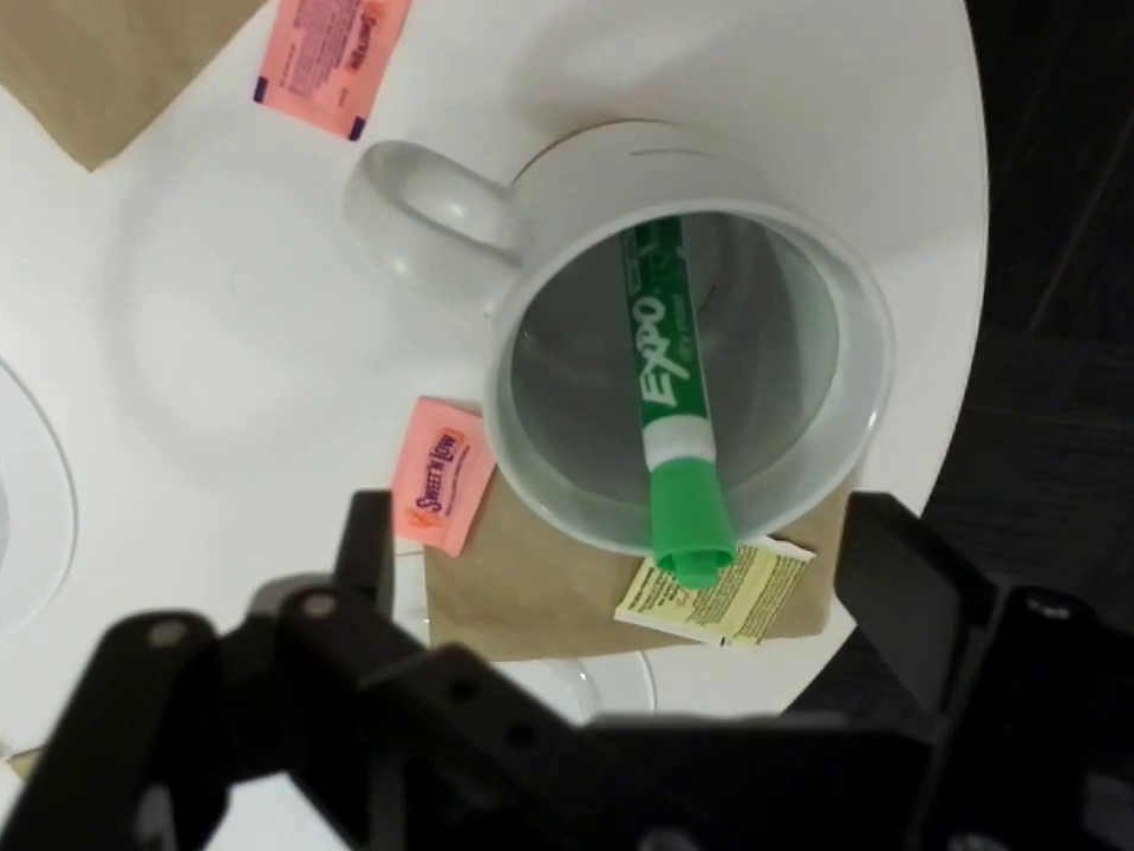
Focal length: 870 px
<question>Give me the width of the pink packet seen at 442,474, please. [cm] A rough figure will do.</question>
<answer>3 cm</answer>
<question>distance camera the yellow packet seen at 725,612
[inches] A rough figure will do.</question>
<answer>14 in</answer>
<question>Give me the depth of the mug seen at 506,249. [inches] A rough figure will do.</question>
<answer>7 in</answer>
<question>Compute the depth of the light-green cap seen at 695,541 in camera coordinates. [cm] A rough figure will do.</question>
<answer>19 cm</answer>
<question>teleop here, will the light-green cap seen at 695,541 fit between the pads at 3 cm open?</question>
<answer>Yes</answer>
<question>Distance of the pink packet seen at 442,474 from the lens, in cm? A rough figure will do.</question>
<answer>33 cm</answer>
